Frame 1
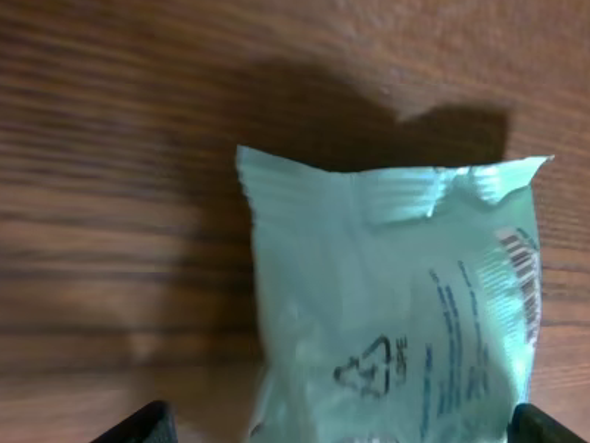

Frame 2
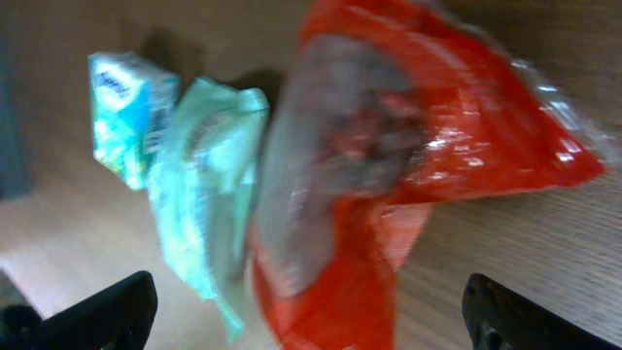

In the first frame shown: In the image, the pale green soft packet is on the right.
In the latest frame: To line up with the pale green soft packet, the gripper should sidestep left.
